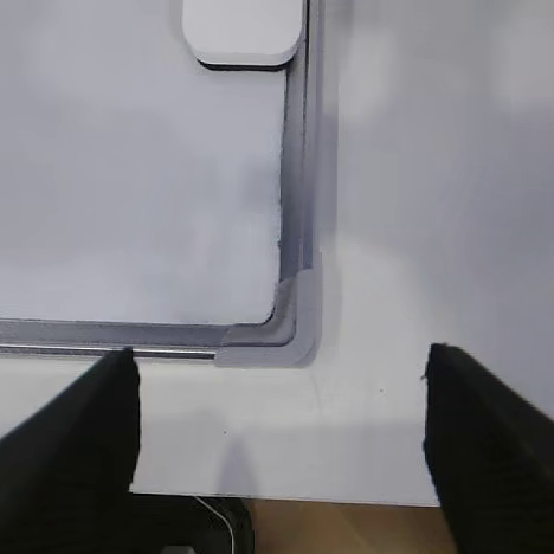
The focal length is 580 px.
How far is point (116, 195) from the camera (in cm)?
31.2
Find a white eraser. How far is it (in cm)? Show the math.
Pixel: (227, 32)
Endpoints: (184, 33), (302, 33)
Apparent size = 302 - 184 = 118 px
True size ≈ 6.3 cm
Distance from the camera = focal length × true size / apparent size = 580 × 6.3 / 118 = 31.0 cm
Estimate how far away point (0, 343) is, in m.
0.290
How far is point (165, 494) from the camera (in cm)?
28.3
